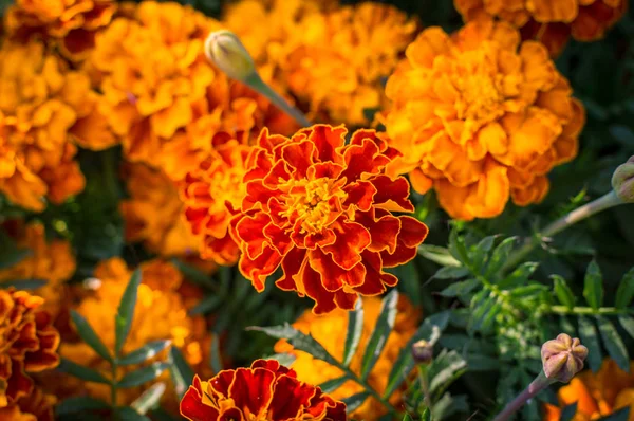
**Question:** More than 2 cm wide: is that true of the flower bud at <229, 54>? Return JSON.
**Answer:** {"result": false}

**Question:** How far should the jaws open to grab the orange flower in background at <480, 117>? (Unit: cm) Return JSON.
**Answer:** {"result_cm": 5.1}

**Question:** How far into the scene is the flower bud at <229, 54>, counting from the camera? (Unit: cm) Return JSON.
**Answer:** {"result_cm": 32.2}

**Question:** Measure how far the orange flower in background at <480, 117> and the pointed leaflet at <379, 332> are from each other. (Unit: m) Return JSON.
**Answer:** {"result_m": 0.062}

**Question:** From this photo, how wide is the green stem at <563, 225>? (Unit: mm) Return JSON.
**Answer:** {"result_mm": 3}

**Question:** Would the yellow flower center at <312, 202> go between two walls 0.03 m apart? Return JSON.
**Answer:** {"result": true}

